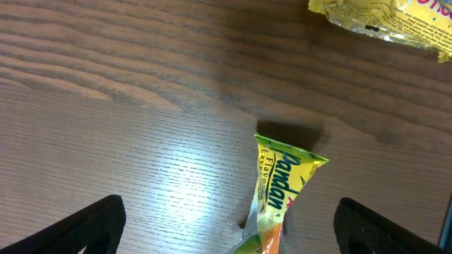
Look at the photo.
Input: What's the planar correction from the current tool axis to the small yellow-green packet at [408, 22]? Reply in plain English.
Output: 11.9cm right and 6.9cm up, roughly.
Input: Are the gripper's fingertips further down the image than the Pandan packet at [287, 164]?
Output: Yes.
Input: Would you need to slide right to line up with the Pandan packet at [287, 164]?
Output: Yes
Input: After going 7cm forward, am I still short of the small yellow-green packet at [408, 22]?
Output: Yes
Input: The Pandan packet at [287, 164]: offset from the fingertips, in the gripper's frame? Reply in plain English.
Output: Go 4.4cm right, 2.5cm down and 6.7cm forward.
